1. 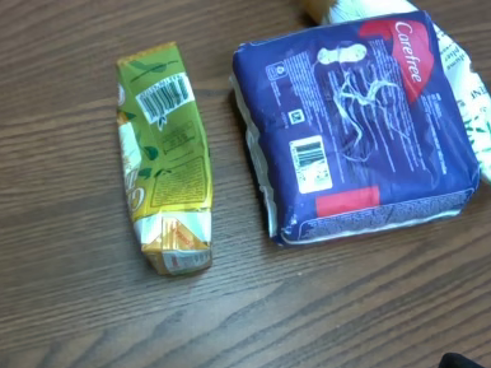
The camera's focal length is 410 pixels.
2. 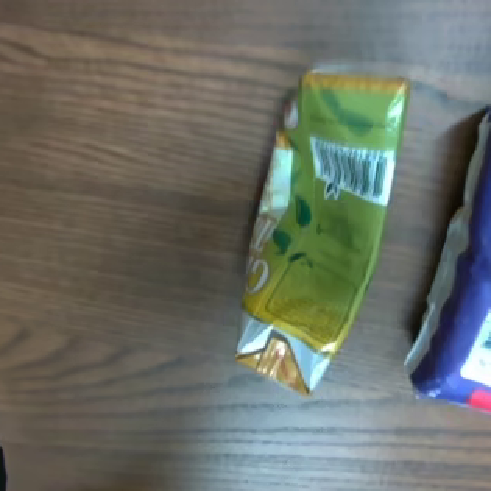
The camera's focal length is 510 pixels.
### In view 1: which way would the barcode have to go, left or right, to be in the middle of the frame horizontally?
Right

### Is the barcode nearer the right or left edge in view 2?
Right

